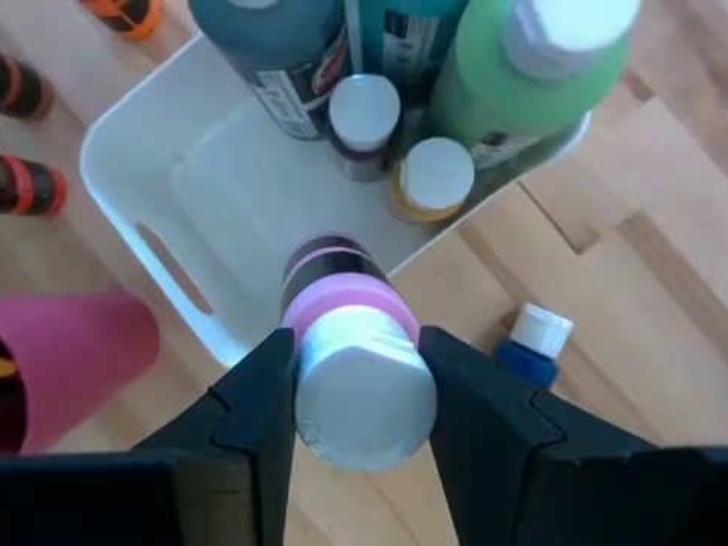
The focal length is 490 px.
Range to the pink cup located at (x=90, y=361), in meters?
Approximately 0.21 meters

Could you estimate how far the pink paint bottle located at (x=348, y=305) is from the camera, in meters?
Approximately 0.10 meters

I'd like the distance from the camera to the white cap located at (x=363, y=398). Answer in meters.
Approximately 0.09 meters

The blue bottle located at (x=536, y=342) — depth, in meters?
Approximately 0.27 meters

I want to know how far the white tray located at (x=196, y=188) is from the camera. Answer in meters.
Approximately 0.29 meters

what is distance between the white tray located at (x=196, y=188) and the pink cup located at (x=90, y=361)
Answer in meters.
Approximately 0.12 meters

